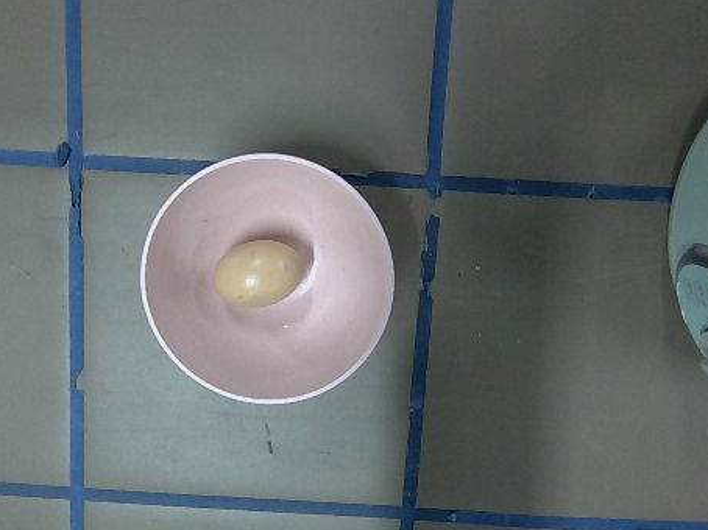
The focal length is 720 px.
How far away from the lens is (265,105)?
0.48 metres

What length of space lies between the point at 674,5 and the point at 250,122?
280 mm

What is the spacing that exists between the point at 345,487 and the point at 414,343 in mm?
116

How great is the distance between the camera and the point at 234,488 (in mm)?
512

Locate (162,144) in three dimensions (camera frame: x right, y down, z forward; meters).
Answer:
(-0.126, -0.080, 0.480)

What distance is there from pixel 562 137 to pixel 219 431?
1.009 feet

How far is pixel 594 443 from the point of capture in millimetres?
506

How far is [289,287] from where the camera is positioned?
1.527 feet

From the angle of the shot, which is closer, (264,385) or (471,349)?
(264,385)

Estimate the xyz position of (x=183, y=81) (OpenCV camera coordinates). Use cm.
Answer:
(-11.1, -11.9, 47.4)

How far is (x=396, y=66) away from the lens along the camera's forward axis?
472mm

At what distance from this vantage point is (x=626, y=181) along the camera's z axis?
0.48 meters

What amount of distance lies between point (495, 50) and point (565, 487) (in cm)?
30.5

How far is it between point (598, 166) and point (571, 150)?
0.81 inches

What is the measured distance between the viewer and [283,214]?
1.565 ft

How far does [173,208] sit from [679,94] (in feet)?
1.08

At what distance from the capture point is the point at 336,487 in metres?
0.51

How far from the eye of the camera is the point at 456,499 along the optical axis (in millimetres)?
512

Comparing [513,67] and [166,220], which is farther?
[513,67]

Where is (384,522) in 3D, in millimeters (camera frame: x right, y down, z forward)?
(22, 186, 515)

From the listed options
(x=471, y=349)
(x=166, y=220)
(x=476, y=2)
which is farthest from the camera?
(x=471, y=349)

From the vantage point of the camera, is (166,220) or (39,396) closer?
(166,220)

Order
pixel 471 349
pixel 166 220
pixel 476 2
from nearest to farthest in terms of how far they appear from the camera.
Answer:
pixel 166 220
pixel 476 2
pixel 471 349
